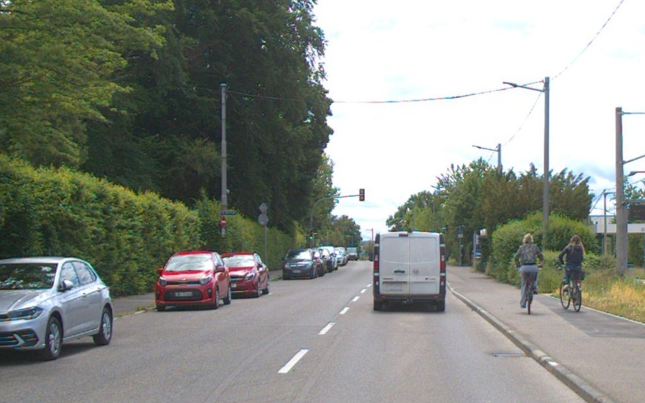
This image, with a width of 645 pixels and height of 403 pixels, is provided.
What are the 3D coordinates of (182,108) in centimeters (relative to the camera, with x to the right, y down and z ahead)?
(-832, -534, 6425)

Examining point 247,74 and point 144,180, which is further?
point 247,74

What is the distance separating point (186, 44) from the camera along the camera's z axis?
197 ft

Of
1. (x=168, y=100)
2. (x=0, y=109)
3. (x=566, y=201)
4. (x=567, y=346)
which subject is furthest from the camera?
(x=168, y=100)

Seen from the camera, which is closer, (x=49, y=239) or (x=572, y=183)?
(x=49, y=239)

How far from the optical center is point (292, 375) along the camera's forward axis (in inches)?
517

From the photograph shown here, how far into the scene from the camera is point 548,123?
4810 cm

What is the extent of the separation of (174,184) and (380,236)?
134 feet

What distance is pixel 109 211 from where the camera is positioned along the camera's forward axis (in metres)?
31.7

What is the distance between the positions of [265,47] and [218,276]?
5180cm

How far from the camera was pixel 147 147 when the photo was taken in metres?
59.9

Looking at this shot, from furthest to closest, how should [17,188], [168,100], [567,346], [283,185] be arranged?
[283,185] > [168,100] > [17,188] > [567,346]

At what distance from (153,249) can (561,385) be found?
2627cm

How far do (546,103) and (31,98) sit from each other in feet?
108

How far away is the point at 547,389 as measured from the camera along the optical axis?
38.7 feet

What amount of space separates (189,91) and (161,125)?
6.26 metres

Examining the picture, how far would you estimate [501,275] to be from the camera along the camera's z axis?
169ft

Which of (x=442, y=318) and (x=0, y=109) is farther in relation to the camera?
(x=442, y=318)

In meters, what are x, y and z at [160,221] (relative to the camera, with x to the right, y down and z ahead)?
(-5.77, 0.69, 38.04)

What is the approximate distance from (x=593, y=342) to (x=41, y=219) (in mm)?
14233

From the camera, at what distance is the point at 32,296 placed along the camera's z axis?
15.3 m

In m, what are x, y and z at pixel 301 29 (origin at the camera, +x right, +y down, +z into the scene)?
(-1.29, -10.49, 67.53)

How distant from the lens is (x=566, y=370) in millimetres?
12756
